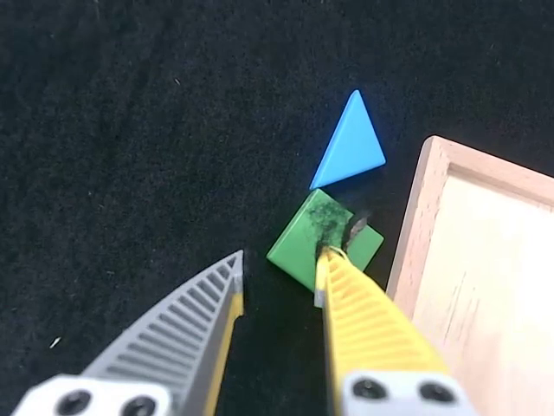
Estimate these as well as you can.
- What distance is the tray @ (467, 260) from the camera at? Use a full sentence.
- The range from the camera to the tray @ (467, 260) is 0.17 m.
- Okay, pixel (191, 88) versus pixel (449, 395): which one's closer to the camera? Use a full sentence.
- Pixel (191, 88) and pixel (449, 395) differ in depth, and the closer of them is pixel (449, 395).
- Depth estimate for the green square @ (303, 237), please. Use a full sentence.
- Seen from the camera, the green square @ (303, 237) lies at a depth of 0.15 m.
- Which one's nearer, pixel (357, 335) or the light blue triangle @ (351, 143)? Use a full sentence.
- Weighing pixel (357, 335) against the light blue triangle @ (351, 143) for camera distance, the nearer is pixel (357, 335).
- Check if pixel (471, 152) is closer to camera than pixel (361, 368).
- No
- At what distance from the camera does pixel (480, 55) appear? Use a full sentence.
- Measured from the camera, pixel (480, 55) is 0.18 m away.
